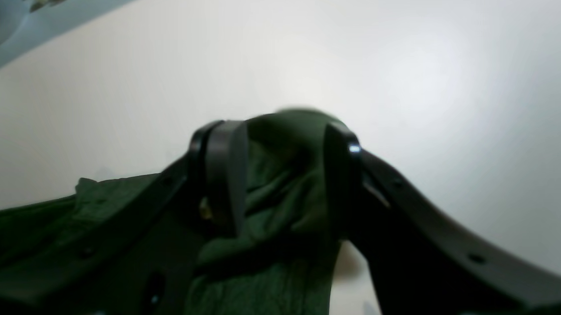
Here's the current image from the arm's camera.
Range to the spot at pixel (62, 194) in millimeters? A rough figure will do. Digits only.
256

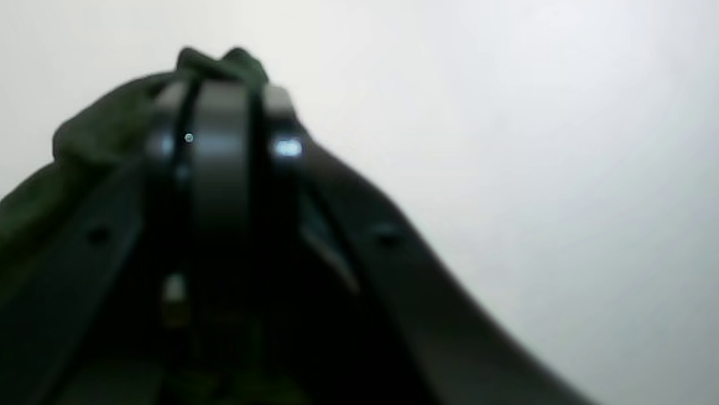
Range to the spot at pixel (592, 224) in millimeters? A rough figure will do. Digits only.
209

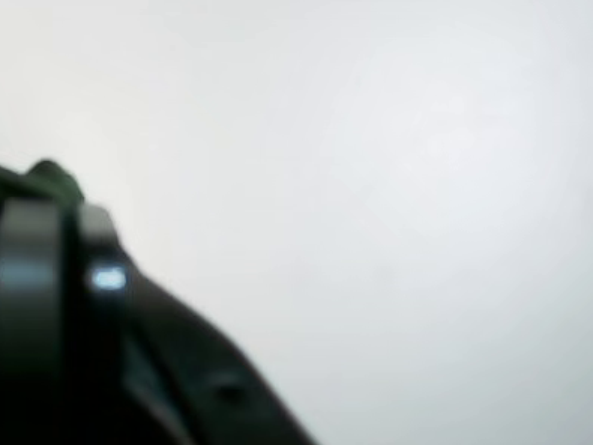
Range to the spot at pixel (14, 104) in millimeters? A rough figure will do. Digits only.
269

